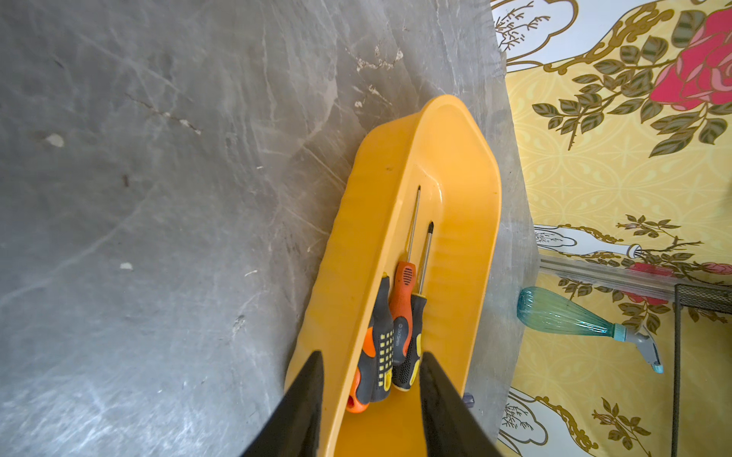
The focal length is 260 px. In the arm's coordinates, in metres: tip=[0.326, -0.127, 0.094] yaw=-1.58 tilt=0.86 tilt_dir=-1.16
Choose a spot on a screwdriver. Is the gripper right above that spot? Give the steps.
Screwdriver: pixel (405, 372)
Going straight down, the gripper lands at: (262, 294)
Gap right in the image: about 0.117 m
Gap up in the image: about -0.102 m
Image right, in the arm's axes = (cos(yaw), sin(yaw)) = (cos(-1.58), sin(-1.58)) = (-0.009, -1.000)
Image up, in the arm's axes = (-sin(yaw), cos(yaw)) = (1.000, -0.009)
Move = gap right * image right + gap up * image up = 0.117 * (-0.009, -1.000) + (-0.102) * (1.000, -0.009) = (-0.103, -0.116) m
Goal = tip + move = (0.326, -0.127) + (-0.103, -0.116) = (0.223, -0.243) m
Distance to move = sqrt((-0.103)^2 + (-0.116)^2) = 0.155 m
Lined up (within 0.02 m)? 0.155 >= 0.02, so no
